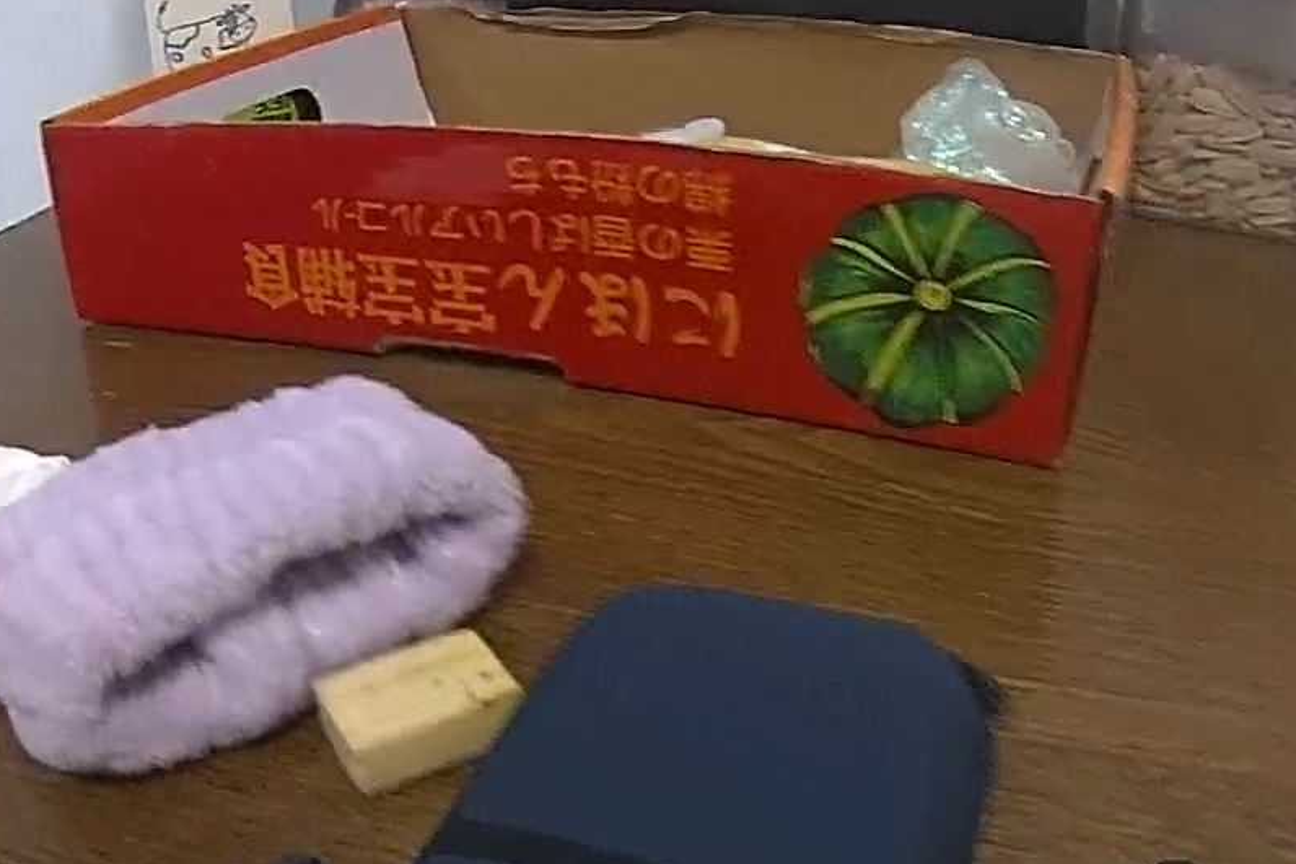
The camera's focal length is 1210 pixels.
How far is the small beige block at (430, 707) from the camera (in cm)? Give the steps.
Real size ≈ 3.3 cm
Opposite edges: (330, 745), (513, 676)
Size in the image = √((513 − 330)² + (745 − 676)²) = 196 px
Distance from the camera = focal length × real size ÷ size in the image = 1210 × 3.3 ÷ 196 = 20.4 cm
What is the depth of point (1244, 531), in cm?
27.4
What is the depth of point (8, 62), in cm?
68.5
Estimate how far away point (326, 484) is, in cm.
20.0
